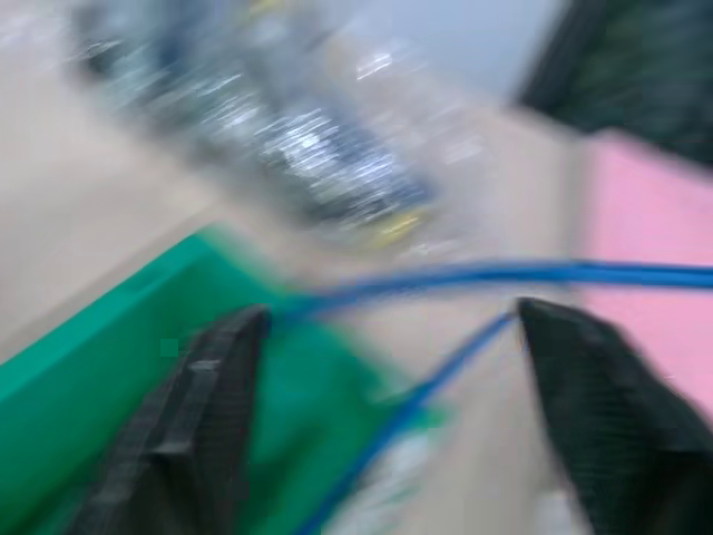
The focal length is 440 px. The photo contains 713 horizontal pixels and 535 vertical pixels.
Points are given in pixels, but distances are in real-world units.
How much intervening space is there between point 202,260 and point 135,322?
0.031m

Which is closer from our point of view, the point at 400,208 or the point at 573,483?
the point at 573,483

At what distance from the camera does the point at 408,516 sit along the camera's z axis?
0.557 feet

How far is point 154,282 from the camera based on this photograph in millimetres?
152

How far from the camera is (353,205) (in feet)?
0.712

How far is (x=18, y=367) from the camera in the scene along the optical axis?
130 millimetres

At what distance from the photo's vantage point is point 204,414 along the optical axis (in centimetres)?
6.3

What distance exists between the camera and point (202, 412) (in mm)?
63

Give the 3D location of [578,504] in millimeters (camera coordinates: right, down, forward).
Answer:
(38, 40, 74)

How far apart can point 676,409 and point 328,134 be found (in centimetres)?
20.7

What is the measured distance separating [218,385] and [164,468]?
0.014m

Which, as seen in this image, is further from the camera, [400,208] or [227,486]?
[400,208]

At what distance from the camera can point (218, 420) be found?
0.068 meters

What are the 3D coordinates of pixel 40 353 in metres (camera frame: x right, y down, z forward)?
(-0.095, 0.026, 0.133)

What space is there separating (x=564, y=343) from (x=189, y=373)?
6.5cm

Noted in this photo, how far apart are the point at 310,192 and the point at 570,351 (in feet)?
0.533

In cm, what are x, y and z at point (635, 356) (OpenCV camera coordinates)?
(4.5, 1.4, 7.0)

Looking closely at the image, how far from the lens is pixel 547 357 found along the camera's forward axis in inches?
3.39

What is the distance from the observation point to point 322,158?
0.229 metres

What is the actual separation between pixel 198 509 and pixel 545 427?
64 millimetres
